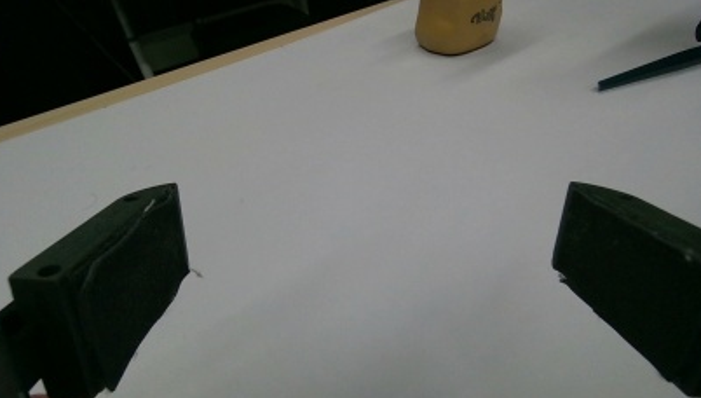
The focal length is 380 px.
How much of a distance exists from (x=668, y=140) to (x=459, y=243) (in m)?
0.166

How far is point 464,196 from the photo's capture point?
0.221 meters

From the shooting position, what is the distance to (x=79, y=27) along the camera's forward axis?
1466mm

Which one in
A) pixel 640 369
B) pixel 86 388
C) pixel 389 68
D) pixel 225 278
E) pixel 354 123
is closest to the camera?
pixel 86 388

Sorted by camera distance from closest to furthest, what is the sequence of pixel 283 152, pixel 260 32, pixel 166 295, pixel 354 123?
pixel 166 295 → pixel 283 152 → pixel 354 123 → pixel 260 32

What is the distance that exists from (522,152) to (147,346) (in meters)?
0.238

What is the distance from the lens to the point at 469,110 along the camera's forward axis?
0.294 m

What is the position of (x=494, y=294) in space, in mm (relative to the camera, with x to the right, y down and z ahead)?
(65, 43, 172)

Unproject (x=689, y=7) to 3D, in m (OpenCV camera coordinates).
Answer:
(0.368, -0.208, 0.415)

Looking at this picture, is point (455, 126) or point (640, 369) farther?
point (455, 126)

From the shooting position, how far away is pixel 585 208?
3.28 inches

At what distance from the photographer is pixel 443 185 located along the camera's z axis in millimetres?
230

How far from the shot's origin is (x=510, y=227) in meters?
0.200

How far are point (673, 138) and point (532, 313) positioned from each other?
17.6 cm

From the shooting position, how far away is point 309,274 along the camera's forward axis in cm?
18.9

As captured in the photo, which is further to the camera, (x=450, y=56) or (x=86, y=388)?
(x=450, y=56)

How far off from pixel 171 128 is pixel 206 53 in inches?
38.16

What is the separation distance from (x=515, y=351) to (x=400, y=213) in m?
0.091

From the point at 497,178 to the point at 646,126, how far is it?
0.119 m

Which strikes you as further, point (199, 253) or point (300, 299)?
point (199, 253)

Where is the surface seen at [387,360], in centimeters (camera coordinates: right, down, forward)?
(1.5, 6.5, 15.3)

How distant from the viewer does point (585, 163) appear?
23.4 centimetres

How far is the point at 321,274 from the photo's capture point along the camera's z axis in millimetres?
188
